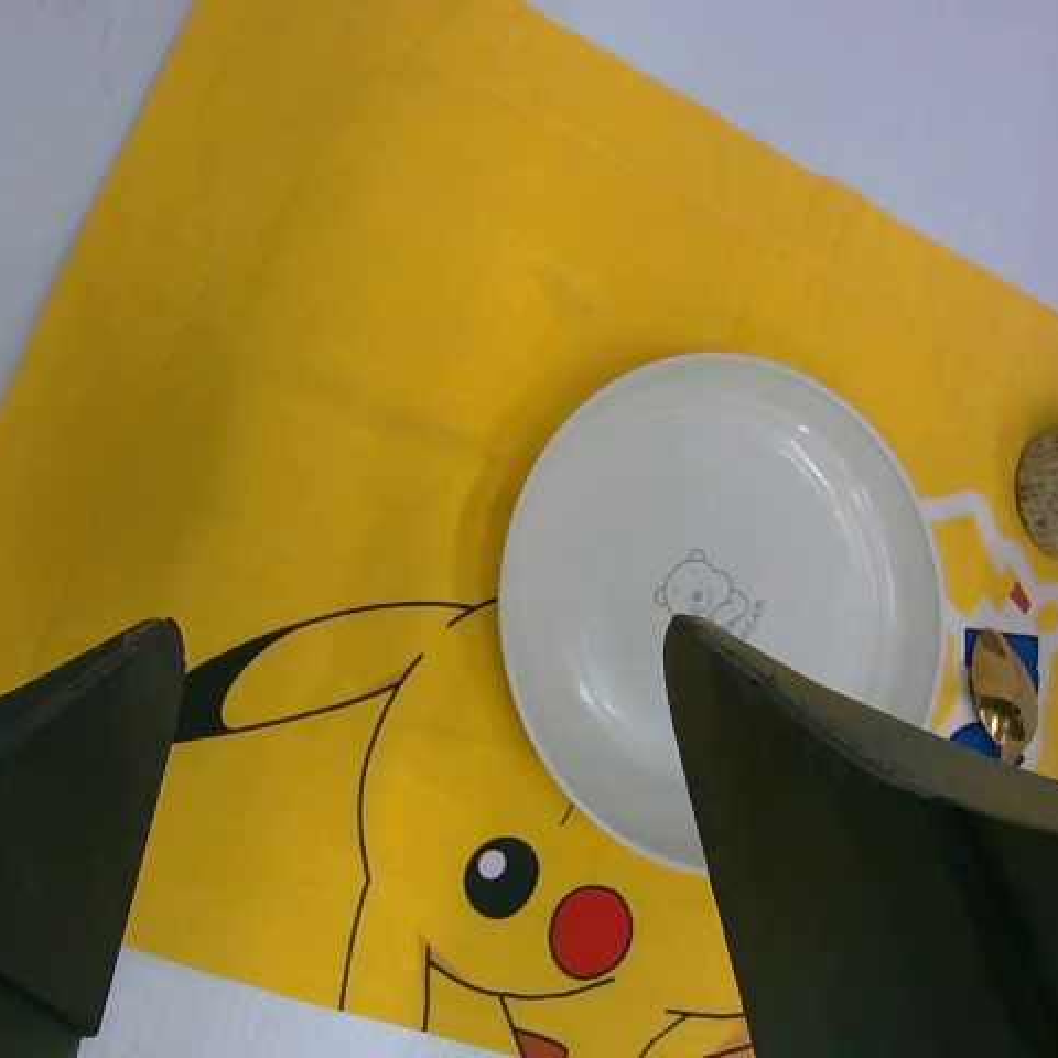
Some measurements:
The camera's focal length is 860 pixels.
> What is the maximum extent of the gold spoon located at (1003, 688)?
2.2 inches
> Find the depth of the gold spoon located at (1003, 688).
15.2 inches
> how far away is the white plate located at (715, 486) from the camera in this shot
13.8 inches
